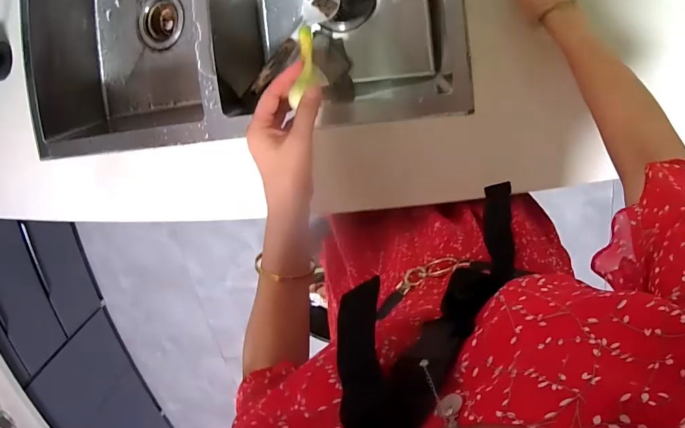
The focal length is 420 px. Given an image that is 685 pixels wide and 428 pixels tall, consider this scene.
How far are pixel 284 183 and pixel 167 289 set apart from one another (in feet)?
4.84

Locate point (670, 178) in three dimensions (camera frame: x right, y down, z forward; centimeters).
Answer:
(23.6, -1.5, 23.8)

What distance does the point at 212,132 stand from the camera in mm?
560

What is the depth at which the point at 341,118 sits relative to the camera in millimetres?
702

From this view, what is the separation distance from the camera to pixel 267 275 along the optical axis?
0.40 metres

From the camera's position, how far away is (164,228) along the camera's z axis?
1507 mm

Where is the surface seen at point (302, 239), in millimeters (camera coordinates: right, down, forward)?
(-38, 25, 400)

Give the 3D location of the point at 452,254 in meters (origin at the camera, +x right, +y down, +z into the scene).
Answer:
(0.123, 0.049, 0.471)

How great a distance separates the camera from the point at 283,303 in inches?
15.83

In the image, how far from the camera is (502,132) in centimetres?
49.8

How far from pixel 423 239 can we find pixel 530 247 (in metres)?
0.14

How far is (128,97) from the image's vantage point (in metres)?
0.77

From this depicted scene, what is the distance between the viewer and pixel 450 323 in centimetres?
25.7

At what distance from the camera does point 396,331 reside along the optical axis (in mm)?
293
